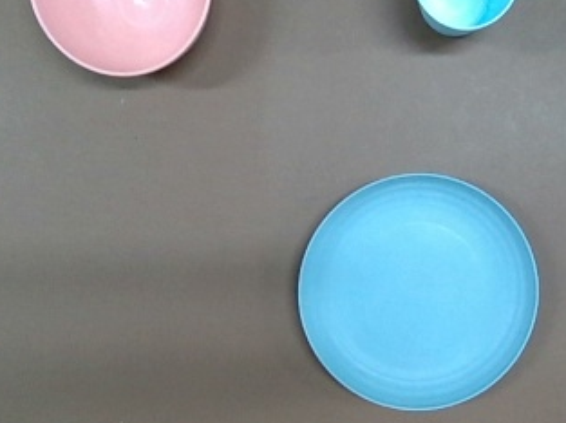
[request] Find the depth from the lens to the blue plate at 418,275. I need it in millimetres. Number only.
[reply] 597
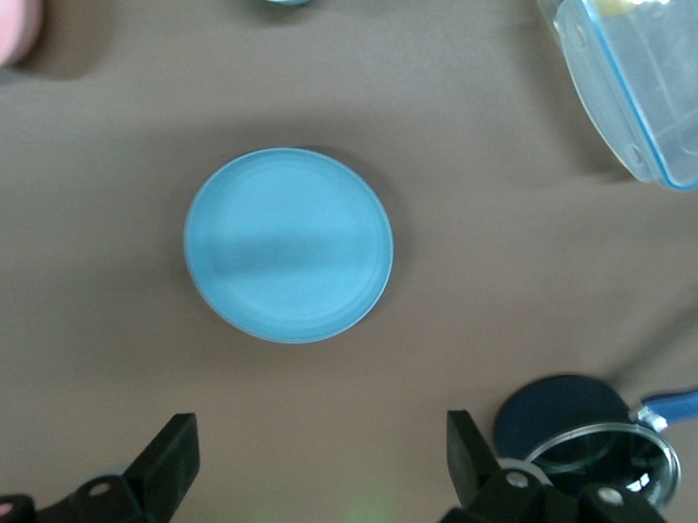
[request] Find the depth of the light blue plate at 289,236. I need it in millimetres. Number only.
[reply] 419
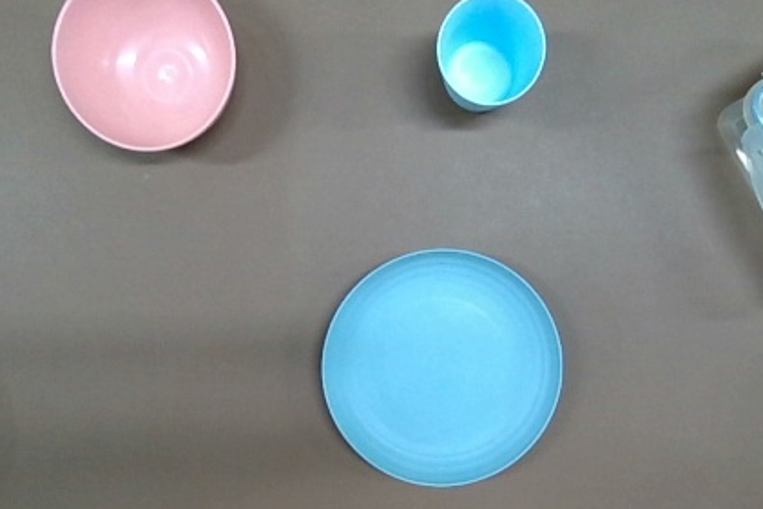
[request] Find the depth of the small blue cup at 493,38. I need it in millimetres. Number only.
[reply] 543
